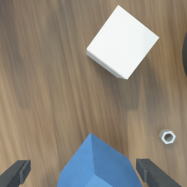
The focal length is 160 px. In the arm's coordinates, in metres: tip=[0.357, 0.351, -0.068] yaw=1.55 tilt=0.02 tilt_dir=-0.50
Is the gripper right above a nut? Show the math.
Nut: at (169, 138)
Where the gripper would land: (83, 151)
Offset right in the picture ≈ 0.068 m
Offset up in the picture ≈ 0.010 m
Picture right, in the arm's axes = (cos(yaw), sin(yaw)) = (cos(1.55), sin(1.55)) = (0.021, 1.000)
Picture up, in the arm's axes = (-sin(yaw), cos(yaw)) = (-1.000, 0.021)
Move = offset right × picture right + offset up × picture up = 0.068 × (0.021, 1.000) + 0.010 × (-1.000, 0.021) = (-0.009, 0.068) m
Target = tip + move = (0.357, 0.351) + (-0.009, 0.068) = (0.348, 0.419) m
Length of the move = √((-0.009)² + 0.068²) = 0.069 m
Lined up (within 0.02 m)? 0.069 ≥ 0.02, so no
